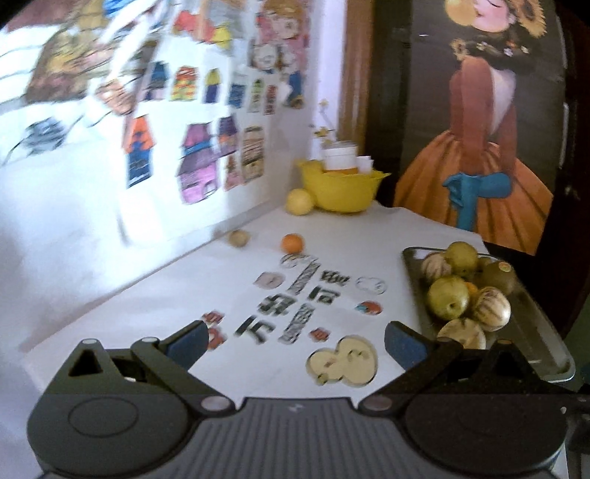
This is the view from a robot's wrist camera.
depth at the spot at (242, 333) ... 0.25 meters
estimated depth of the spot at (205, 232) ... 0.42 meters
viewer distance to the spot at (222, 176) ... 0.41 meters
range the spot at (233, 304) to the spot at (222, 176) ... 0.21 meters
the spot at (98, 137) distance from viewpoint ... 0.21 meters
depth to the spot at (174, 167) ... 0.32 meters
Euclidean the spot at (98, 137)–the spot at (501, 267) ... 0.51 meters
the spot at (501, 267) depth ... 0.31 meters
